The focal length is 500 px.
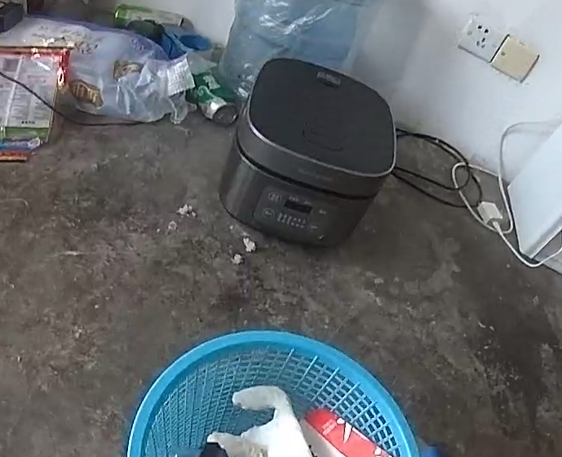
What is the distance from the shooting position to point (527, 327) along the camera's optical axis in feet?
2.925

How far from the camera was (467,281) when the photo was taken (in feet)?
3.000

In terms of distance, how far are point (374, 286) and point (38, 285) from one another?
0.531 m

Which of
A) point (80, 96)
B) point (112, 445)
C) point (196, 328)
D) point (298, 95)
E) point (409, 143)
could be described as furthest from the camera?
point (409, 143)

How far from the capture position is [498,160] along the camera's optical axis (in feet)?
3.944

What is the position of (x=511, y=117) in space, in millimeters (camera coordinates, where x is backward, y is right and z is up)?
(-1117, 545, 294)

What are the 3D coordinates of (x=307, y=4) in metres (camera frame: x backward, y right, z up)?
(-0.841, 0.039, 0.407)

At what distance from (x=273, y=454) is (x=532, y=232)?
2.845 feet

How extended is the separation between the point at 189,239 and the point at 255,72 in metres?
0.380

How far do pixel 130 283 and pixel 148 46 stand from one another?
53.7cm

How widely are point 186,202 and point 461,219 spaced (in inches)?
23.01

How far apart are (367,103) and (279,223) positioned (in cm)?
25.2

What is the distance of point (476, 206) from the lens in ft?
3.594

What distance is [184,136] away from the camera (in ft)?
3.056

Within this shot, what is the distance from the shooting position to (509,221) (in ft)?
3.626

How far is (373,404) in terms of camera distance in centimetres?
44.1

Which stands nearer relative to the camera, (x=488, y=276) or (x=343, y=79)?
(x=343, y=79)

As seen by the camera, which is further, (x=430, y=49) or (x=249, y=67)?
(x=430, y=49)

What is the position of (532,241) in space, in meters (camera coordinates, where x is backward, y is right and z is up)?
(-1.028, 0.558, -0.011)

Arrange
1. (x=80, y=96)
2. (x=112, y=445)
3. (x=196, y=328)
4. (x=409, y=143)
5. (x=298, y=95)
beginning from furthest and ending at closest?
1. (x=409, y=143)
2. (x=80, y=96)
3. (x=298, y=95)
4. (x=196, y=328)
5. (x=112, y=445)

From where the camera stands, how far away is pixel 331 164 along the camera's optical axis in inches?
26.86

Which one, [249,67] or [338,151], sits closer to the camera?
[338,151]

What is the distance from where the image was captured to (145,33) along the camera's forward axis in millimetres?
1055
